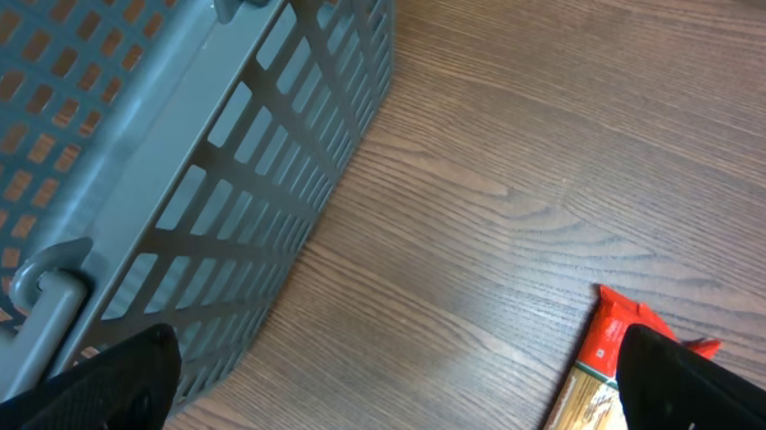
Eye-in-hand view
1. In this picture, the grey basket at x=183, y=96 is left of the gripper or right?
left
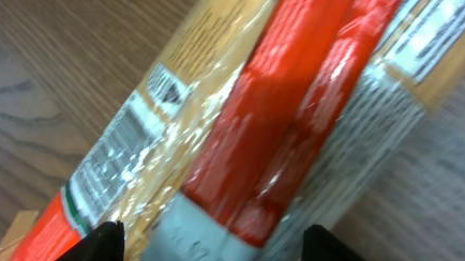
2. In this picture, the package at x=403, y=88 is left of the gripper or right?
right
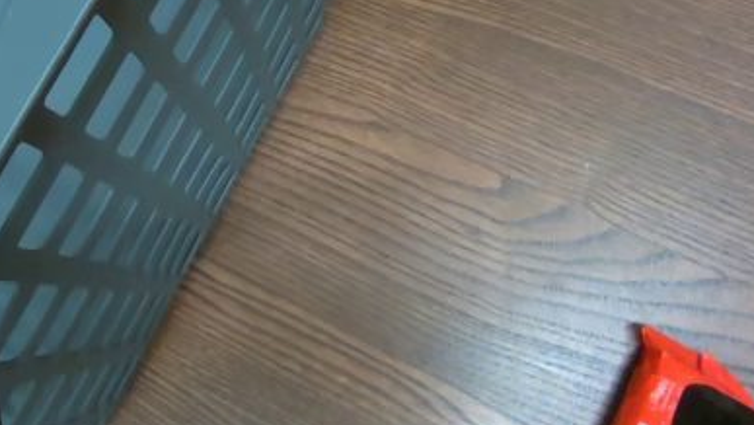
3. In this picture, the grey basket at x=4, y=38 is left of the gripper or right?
left
